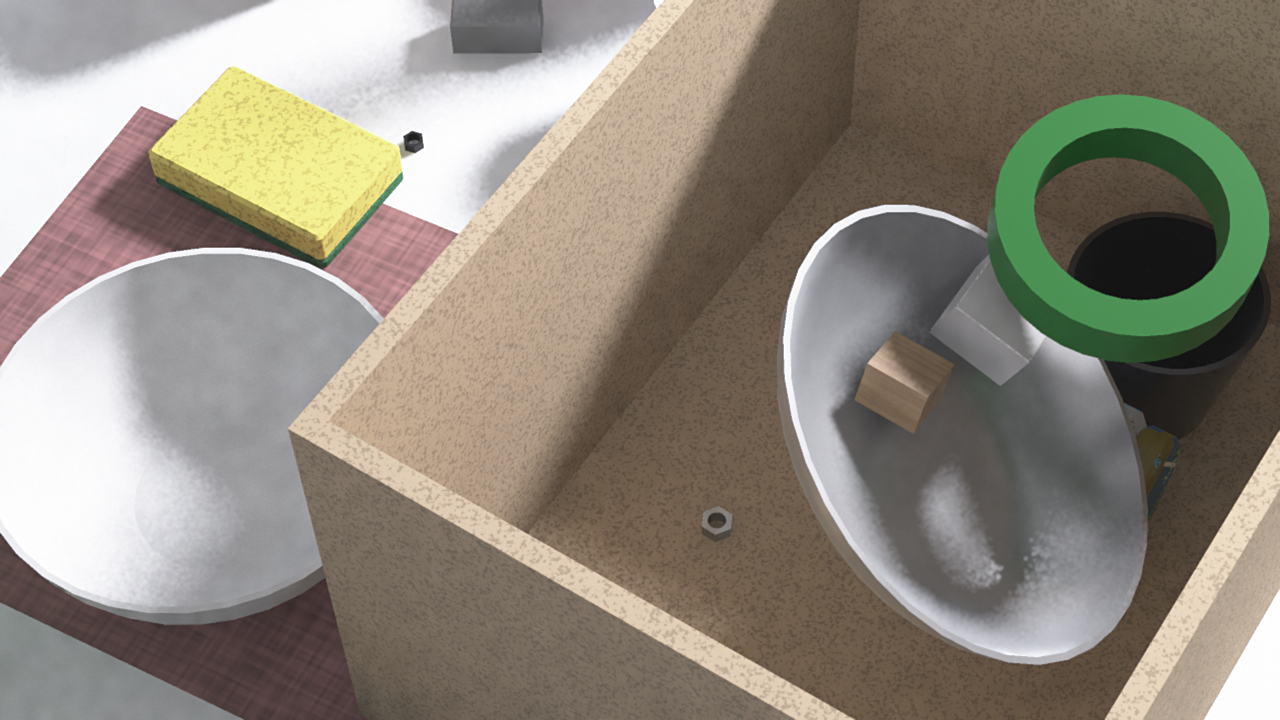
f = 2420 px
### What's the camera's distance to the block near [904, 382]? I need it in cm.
94.1 centimeters

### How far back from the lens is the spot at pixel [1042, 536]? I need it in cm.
98.3 centimeters

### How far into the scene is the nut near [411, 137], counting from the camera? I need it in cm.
120.5 centimeters

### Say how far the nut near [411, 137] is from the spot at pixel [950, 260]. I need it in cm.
32.8 centimeters

